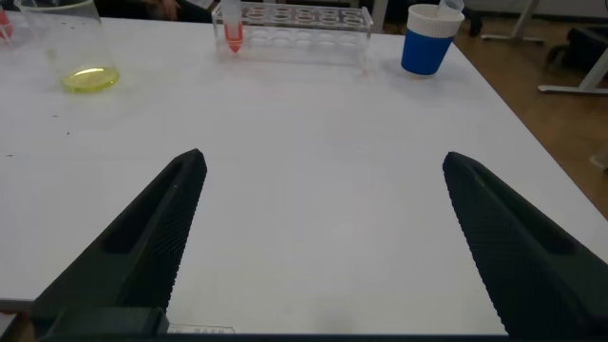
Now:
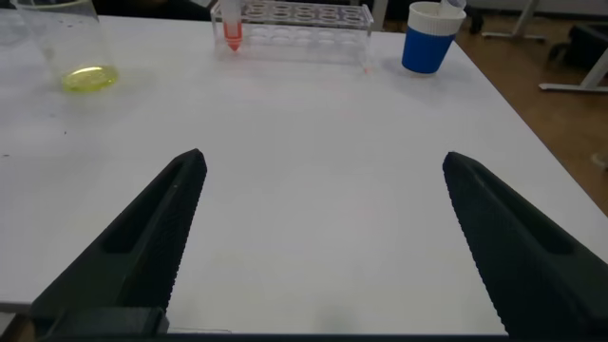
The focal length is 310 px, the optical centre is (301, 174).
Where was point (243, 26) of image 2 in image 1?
[244, 28]
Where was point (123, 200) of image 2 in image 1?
[125, 200]
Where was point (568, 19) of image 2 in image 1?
[567, 21]
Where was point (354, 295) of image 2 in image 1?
[354, 294]
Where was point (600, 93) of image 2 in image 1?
[599, 95]
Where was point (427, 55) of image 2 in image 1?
[426, 57]
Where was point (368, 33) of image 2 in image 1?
[367, 35]
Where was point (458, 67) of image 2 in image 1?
[457, 69]
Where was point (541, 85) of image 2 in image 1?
[539, 87]
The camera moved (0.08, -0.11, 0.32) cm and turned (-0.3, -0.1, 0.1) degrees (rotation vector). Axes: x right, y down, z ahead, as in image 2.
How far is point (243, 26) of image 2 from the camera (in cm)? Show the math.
Same point in image 1: (244, 28)
Lens distortion: small
Corrected for the turn = (244, 28) rotated by (0.3, 0.1, -0.1) degrees = (244, 26)
Shift in x = 244 - 243 = 1 px, too small to triangulate
Depth ≈ 48.3 cm
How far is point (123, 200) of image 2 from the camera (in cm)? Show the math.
Same point in image 1: (125, 200)
Lens distortion: small
Corrected for the turn = (125, 200) rotated by (0.3, 0.1, -0.1) degrees = (126, 199)
Shift in x = 126 - 123 = 3 px, too small to triangulate
Depth ≈ 28.3 cm
